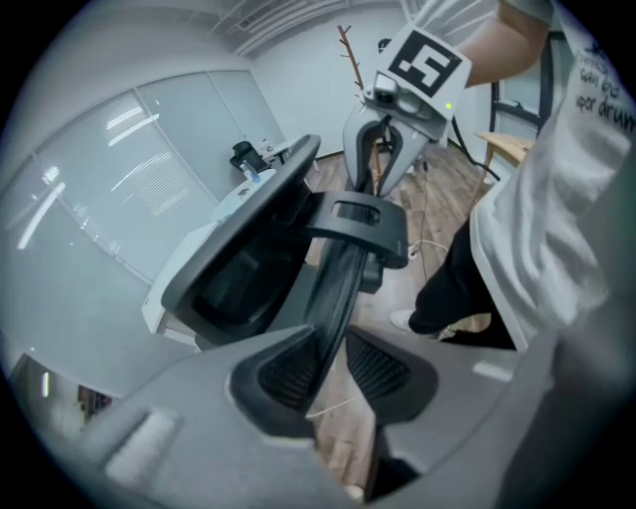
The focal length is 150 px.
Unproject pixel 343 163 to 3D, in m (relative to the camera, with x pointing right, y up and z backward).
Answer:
(0.454, 1.873, -2.797)

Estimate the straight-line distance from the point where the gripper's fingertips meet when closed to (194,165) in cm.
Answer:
215.6

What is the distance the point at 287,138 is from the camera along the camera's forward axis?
2784 mm

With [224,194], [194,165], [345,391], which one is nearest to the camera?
[345,391]

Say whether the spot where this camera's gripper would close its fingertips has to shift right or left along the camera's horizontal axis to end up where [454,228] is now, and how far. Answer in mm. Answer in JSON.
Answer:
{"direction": "right", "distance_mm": 1240}

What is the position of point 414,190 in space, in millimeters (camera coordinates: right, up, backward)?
(1162, 796, -1606)

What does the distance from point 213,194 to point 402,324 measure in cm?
229.4

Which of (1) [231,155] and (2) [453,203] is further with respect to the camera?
(1) [231,155]

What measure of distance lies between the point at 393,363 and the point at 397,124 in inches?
8.99

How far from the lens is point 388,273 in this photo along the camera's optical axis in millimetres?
1143

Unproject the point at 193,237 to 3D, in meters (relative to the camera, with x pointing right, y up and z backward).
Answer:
(-1.113, 0.150, -1.069)

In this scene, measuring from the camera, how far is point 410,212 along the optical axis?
1427mm

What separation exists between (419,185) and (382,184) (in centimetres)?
204.8

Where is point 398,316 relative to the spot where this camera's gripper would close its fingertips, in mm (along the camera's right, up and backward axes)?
(492, -349, -754)

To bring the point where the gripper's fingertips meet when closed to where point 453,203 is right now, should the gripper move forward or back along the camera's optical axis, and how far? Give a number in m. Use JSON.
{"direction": "forward", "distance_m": 1.172}

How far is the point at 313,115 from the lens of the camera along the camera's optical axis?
7.673 ft

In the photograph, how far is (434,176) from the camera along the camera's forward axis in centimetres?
164.9

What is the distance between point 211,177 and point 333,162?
248.2 cm

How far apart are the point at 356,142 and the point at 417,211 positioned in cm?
161.1

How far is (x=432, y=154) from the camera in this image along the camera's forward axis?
201.8cm

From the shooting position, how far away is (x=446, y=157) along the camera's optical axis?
184.0 centimetres

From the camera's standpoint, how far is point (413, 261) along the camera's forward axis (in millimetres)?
1113

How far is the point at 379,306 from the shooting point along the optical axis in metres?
1.020

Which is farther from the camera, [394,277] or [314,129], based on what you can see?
[314,129]

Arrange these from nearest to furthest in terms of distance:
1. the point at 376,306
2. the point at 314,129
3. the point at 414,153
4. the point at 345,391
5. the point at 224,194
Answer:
the point at 414,153
the point at 345,391
the point at 376,306
the point at 224,194
the point at 314,129

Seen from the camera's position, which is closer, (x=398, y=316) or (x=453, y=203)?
(x=398, y=316)

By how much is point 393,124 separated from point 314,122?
342.8 centimetres
